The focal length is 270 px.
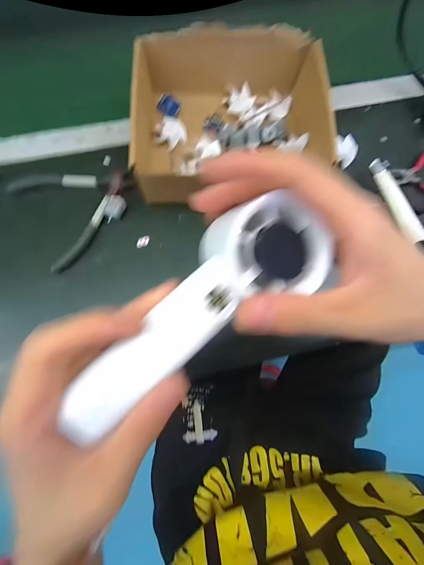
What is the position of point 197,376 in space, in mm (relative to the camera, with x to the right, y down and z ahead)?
(-25, 159, 452)

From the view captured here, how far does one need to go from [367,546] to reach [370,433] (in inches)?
11.10

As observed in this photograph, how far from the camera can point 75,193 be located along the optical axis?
32.9 centimetres

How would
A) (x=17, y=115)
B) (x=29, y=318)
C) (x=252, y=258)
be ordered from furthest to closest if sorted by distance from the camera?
(x=17, y=115) > (x=29, y=318) > (x=252, y=258)

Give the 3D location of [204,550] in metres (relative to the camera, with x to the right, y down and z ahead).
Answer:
(-0.007, 0.235, 0.235)

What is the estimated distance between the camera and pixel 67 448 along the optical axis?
0.407ft

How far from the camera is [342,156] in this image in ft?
1.144

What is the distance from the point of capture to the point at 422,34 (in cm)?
63.2

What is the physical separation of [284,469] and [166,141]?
18.57 inches

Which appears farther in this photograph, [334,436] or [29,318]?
[334,436]

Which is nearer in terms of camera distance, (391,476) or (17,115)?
(391,476)

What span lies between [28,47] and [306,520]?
3.430ft

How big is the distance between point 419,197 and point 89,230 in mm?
408

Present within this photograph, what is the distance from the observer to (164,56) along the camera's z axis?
1.031 ft

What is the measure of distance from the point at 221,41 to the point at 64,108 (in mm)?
681

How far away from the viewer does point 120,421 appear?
13.1 centimetres

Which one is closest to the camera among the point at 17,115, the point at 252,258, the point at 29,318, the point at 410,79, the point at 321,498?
the point at 252,258

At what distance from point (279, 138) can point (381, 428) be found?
45.0cm

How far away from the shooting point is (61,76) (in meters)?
0.738

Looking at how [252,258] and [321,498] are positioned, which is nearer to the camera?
[252,258]

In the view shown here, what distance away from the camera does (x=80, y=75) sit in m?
0.764

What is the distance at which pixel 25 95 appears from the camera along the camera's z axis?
0.702 metres

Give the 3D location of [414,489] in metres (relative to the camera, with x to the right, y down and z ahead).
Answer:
(0.180, 0.184, 0.239)
